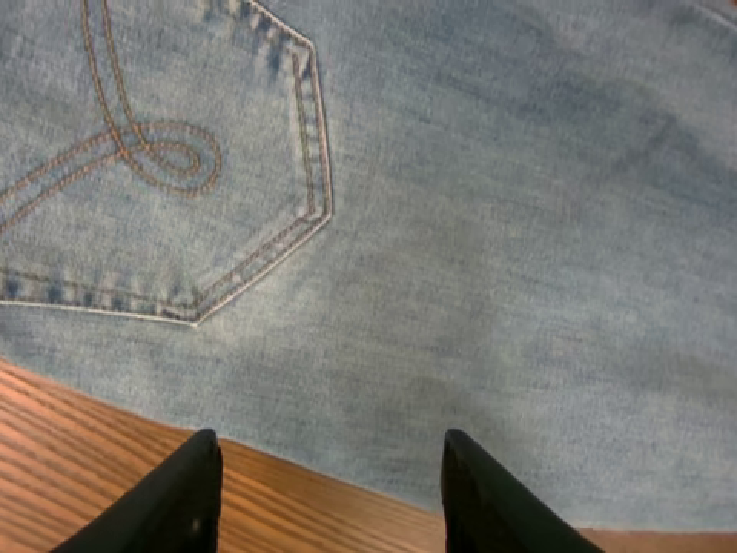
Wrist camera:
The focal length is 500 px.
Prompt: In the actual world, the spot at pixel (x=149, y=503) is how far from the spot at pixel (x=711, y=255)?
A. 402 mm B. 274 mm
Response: B

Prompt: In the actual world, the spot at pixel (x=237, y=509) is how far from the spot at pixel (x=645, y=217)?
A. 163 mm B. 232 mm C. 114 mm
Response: B

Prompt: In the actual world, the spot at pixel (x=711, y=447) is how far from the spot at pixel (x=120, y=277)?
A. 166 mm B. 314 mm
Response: B

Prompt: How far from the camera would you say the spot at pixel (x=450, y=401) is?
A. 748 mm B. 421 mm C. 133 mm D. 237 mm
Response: D

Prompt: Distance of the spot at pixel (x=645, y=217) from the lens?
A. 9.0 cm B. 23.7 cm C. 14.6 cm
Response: B

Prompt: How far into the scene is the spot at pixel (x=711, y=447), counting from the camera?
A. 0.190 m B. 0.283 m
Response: B

